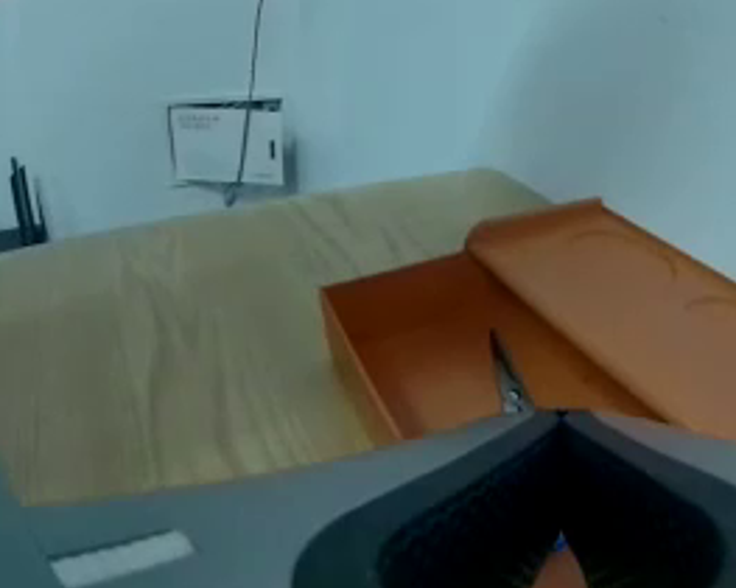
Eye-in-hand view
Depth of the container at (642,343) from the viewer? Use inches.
8.0 in from the camera.
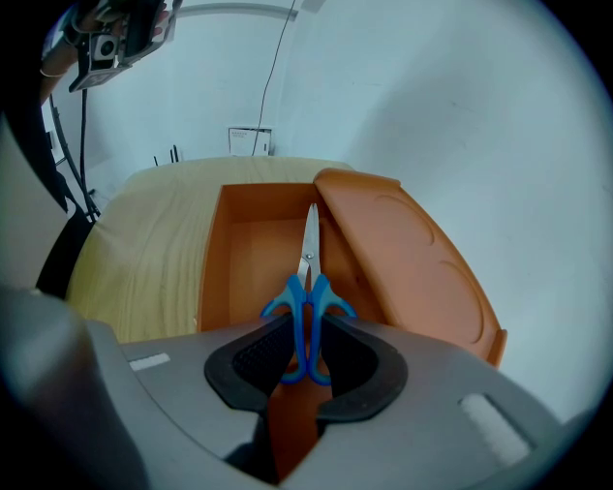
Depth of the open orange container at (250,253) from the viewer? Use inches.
6.1 in from the camera.
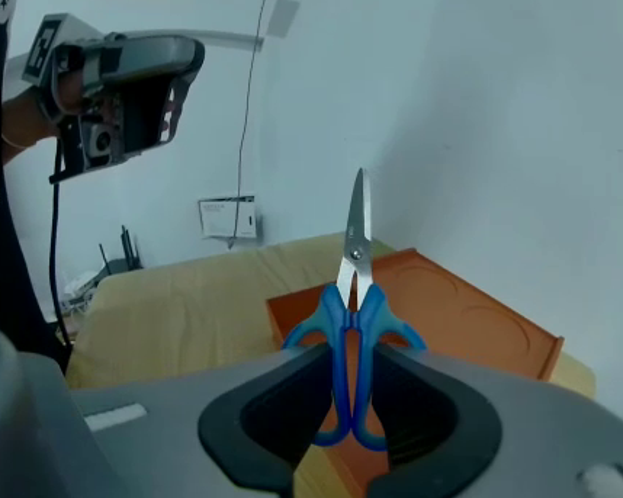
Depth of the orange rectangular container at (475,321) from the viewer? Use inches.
7.8 in from the camera.
